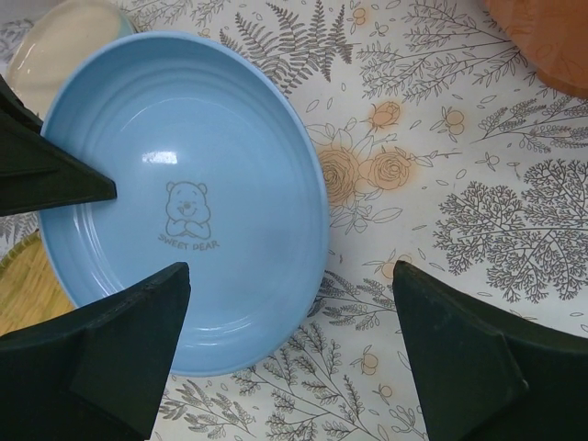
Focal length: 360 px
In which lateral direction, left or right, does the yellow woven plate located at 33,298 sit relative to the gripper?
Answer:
left
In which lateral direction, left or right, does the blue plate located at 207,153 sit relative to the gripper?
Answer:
left
